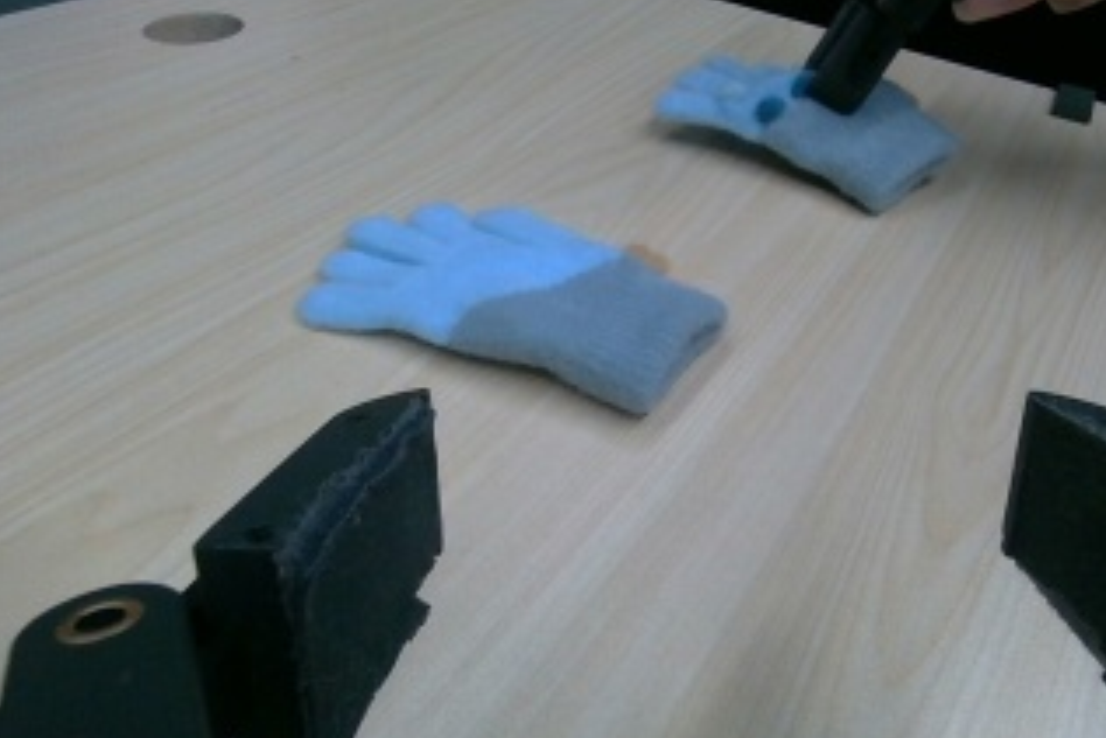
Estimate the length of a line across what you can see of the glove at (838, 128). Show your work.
Actual size ~ 12.1 cm
Edge pixels: (701, 66), (934, 171)
Size in pixels = sqrt((934 - 701)**2 + (171 - 66)**2) = 256 px
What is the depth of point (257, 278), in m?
0.259
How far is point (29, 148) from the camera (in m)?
0.308
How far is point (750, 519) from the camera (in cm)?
20.1
